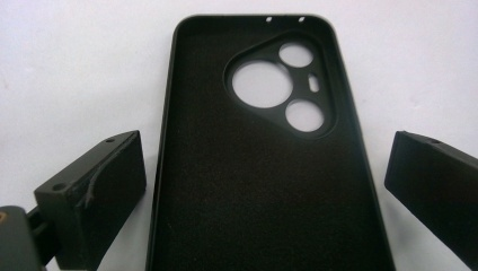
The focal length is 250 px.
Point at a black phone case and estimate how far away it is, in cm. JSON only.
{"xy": [266, 204], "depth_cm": 9.3}
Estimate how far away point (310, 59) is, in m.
0.127
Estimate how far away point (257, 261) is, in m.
0.085
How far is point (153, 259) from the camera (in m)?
0.085
